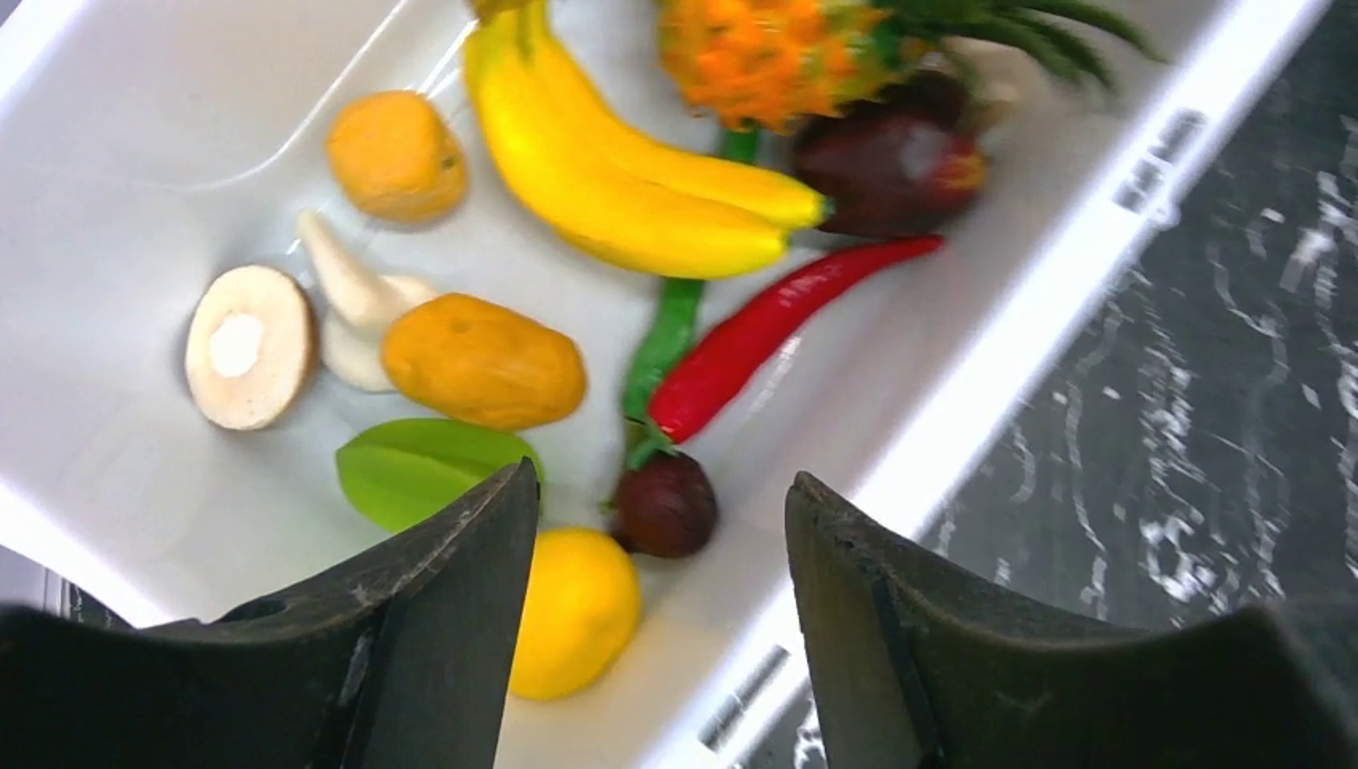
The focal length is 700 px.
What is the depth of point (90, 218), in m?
0.266
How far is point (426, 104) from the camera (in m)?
0.312
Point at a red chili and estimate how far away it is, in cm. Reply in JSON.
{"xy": [710, 377], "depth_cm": 32.0}
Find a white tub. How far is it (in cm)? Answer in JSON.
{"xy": [172, 100], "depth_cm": 26.2}
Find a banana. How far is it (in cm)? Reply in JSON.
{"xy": [657, 231], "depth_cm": 28.9}
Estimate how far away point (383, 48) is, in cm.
33.4
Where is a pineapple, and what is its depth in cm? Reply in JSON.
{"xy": [771, 60], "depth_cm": 26.1}
